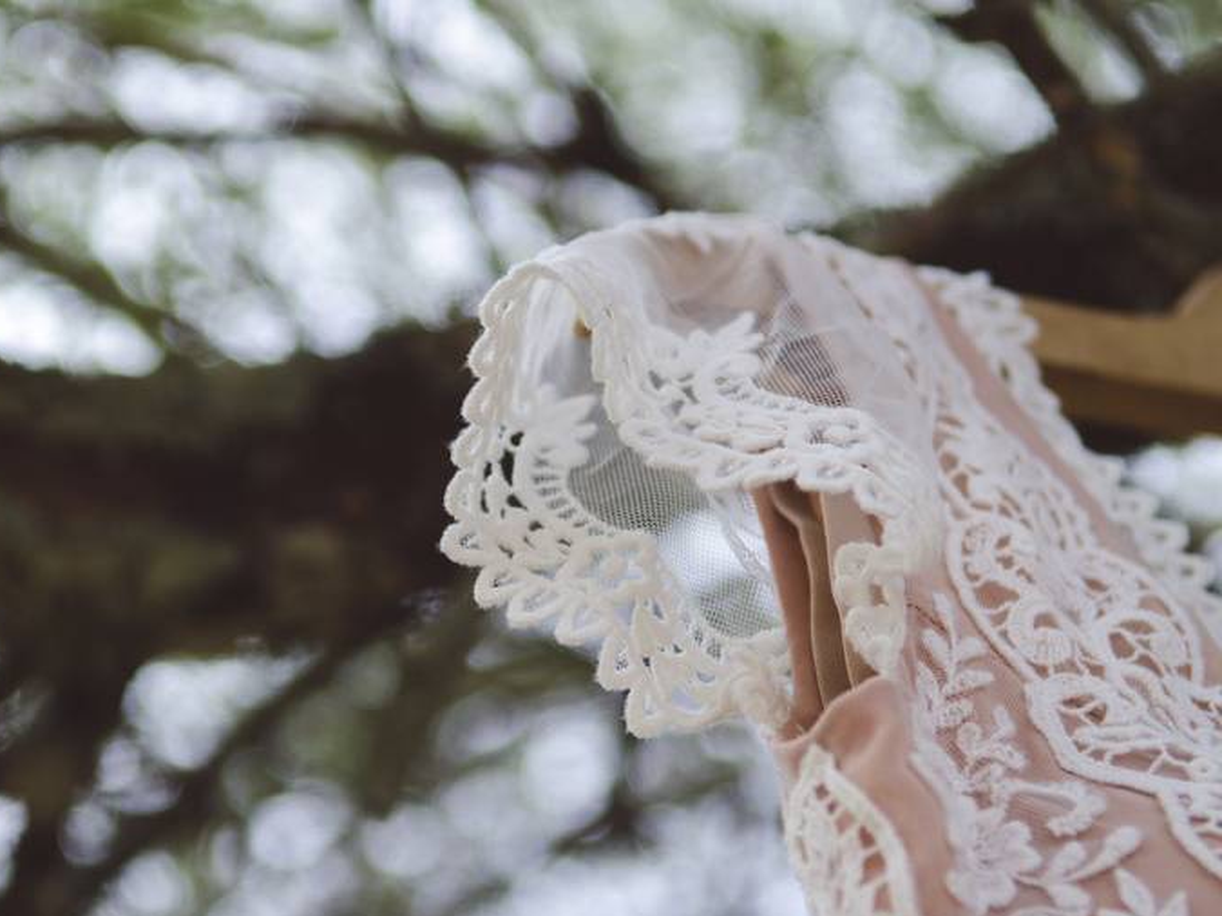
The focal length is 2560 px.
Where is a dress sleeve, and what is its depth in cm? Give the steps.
Location: (688, 464)
Opposite edges: (587, 236), (801, 714)
Apparent span = √((801 - 587)² + (714 - 236)²) = 524 px
Physical span ≈ 18.0 cm
Distance from the camera = focal length · physical span / apparent span = 2560 · 18.0 / 524 = 87.9 cm
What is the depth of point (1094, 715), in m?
0.89
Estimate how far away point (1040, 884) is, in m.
0.81
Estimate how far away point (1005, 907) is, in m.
0.80
